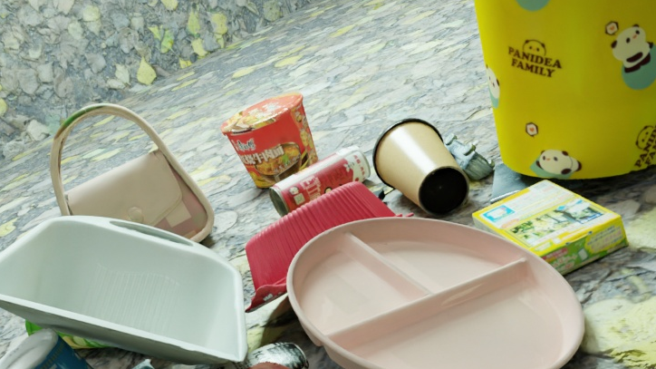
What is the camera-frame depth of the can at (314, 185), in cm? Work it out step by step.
Edge pixels: (271, 200), (367, 159)
True span parallel to the image plane ≈ 14.0 cm
Span in the image = √((367 - 271)² + (200 - 159)²) = 104 px
Focal length ≈ 830 px
Depth = focal length × true span / span in the image = 830 × 14.0 / 104 = 111.7 cm
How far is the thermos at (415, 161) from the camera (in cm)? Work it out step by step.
Edge pixels: (392, 126), (447, 214)
True span parallel to the image plane ≈ 12.2 cm
Span in the image = √((447 - 392)² + (214 - 126)²) = 104 px
Depth = focal length × true span / span in the image = 830 × 12.2 / 104 = 97.4 cm
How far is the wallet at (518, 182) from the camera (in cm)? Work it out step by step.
Edge pixels: (489, 201), (541, 178)
True span parallel to the image plane ≈ 6.3 cm
Span in the image = √((541 - 489)² + (201 - 178)²) = 57 px
Depth = focal length × true span / span in the image = 830 × 6.3 / 57 = 91.7 cm
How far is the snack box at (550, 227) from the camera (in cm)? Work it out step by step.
Edge pixels: (473, 214), (626, 244)
True span parallel to the image plane ≈ 14.6 cm
Span in the image = √((626 - 473)² + (244 - 214)²) = 156 px
Depth = focal length × true span / span in the image = 830 × 14.6 / 156 = 77.7 cm
